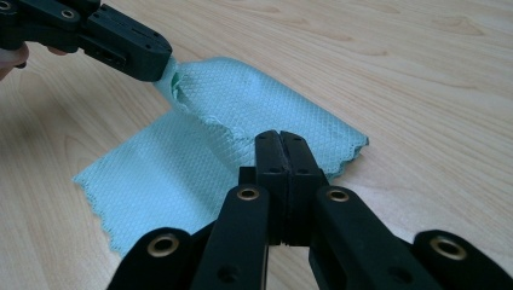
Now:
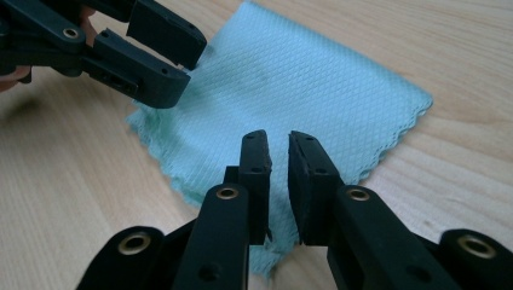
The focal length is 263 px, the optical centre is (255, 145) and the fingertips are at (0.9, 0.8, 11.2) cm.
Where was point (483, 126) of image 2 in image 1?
[384, 192]
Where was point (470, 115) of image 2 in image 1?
[375, 181]
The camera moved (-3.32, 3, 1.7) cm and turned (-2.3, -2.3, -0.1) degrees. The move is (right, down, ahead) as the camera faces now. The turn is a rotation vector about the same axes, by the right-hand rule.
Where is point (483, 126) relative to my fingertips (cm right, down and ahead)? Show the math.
Same point in image 1: (384, 192)
Lens distortion: small
With the camera's turn undone = (384, 192) rotated by (2.3, 2.3, 0.1) degrees = (396, 182)
Shift in x = 396 - 483 = -87 px
Pixels from centre = 396 - 255 = 141 px
Depth = (focal length · move right - pixels from centre · move ahead) / shift = (263 · (-3.32) - 141 · 1.7) / (-87) = (-873.16 - 239.7) / (-87) = -1112.86 / (-87) = 12.8 cm
Right of the camera = (x - centre x) · depth / focal length = (483 - 255) · 12.8 / 263 = 11.1 cm
Down from the camera = (y - centre y) · depth / focal length = (126 - 145) · 12.8 / 263 = -0.9 cm
From the fingertips = (right, down, depth) - fingertips = (11.1, -0.9, 12.8) - (0.9, 0.8, 11.2) = (10.2, -1.7, 1.6) cm
Between the fingers? no
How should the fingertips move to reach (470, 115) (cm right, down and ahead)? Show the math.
Same point in image 1: (375, 181)
Lens distortion: small
With the camera's turn undone = (375, 181) rotated by (2.3, 2.3, 0.1) degrees = (387, 171)
Shift in x = 387 - 470 = -83 px
Pixels from centre = 387 - 255 = 132 px
Depth = (focal length · move right - pixels from centre · move ahead) / shift = (263 · (-3.32) - 132 · 1.7) / (-83) = (-873.16 - 224.4) / (-83) = -1097.56 / (-83) = 13.2 cm
Right of the camera ≈ 10.9 cm
Down from the camera ≈ -1.6 cm
From the fingertips = (right, down, depth) - fingertips = (10.9, -1.6, 13.2) - (0.9, 0.8, 11.2) = (10.0, -2.4, 2.0) cm
Between the fingers? no
